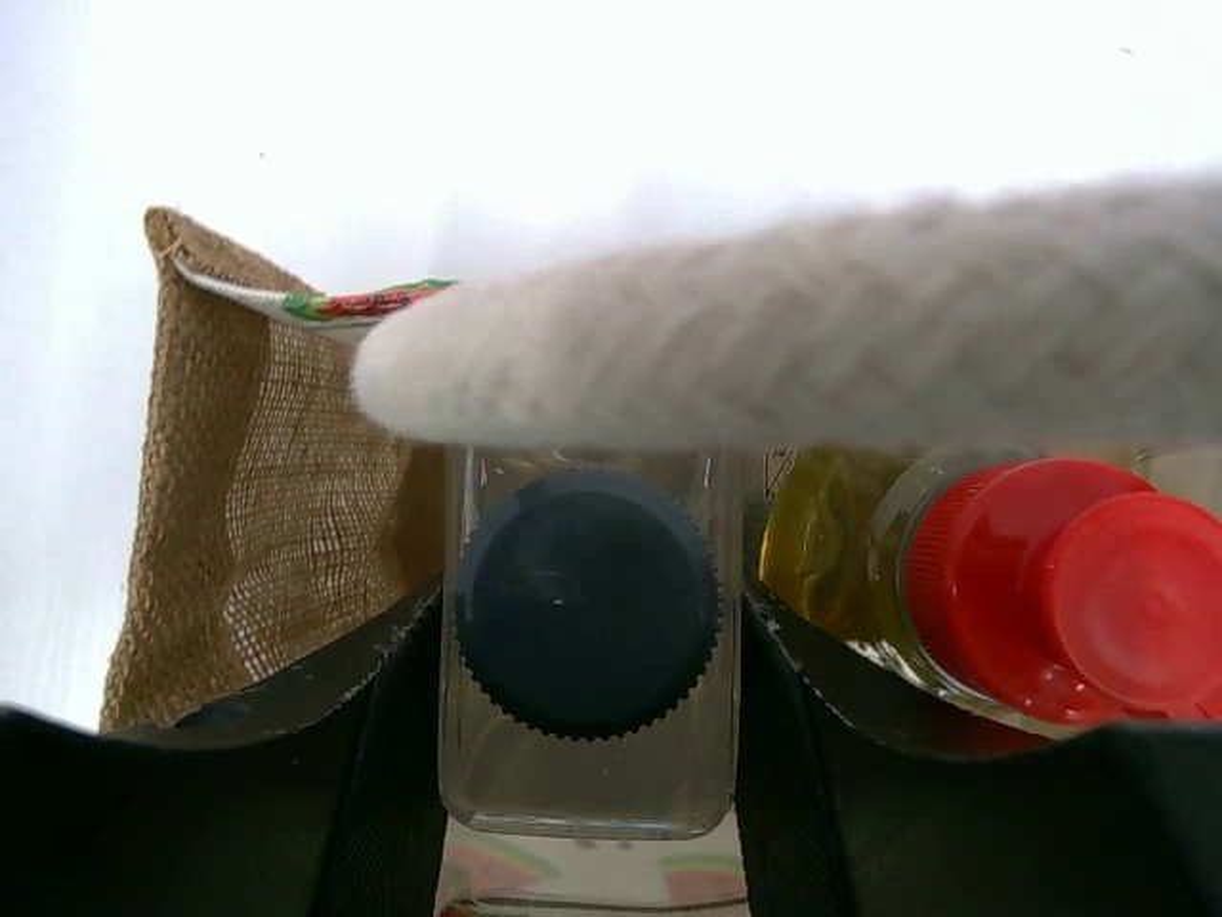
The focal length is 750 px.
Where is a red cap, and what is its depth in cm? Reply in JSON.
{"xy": [1062, 583], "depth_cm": 7.0}
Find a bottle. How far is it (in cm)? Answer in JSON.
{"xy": [592, 562], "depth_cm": 9.7}
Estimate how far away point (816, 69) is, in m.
0.283
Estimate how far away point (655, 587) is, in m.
0.096
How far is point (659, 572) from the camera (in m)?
0.097
